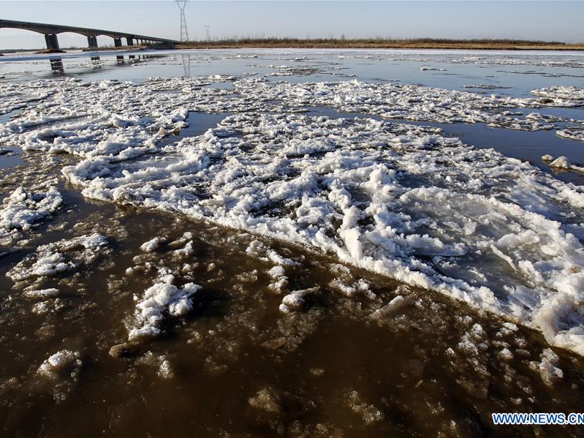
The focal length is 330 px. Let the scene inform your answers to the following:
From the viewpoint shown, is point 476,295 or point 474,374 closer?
point 474,374

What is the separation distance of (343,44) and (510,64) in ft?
108

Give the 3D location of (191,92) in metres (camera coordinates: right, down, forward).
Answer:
(-4.05, -5.11, 13.35)

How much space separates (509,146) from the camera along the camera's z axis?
274 inches

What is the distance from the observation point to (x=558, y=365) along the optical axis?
2.30 m

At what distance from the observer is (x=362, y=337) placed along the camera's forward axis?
244cm

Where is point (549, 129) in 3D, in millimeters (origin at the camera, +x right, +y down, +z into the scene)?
(6108, -2124, 8214)

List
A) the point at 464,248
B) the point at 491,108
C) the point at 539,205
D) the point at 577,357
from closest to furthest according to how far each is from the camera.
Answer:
the point at 577,357, the point at 464,248, the point at 539,205, the point at 491,108

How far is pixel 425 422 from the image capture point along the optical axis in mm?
1904

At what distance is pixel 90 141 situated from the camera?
23.7 feet

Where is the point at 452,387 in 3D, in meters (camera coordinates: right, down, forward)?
(0.99, 1.04, 2.12)

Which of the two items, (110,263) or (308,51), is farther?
(308,51)

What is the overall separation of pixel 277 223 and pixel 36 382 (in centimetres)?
254

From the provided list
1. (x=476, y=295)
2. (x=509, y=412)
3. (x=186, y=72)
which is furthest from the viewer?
(x=186, y=72)

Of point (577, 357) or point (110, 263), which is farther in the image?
point (110, 263)

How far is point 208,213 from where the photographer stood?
163 inches

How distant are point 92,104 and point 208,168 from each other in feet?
27.2

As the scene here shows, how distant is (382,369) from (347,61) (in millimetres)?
30829

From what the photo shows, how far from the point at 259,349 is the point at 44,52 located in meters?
71.0

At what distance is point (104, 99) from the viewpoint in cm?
1207

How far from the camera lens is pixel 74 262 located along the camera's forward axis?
124 inches

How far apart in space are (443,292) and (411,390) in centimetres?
109

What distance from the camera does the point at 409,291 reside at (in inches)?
115
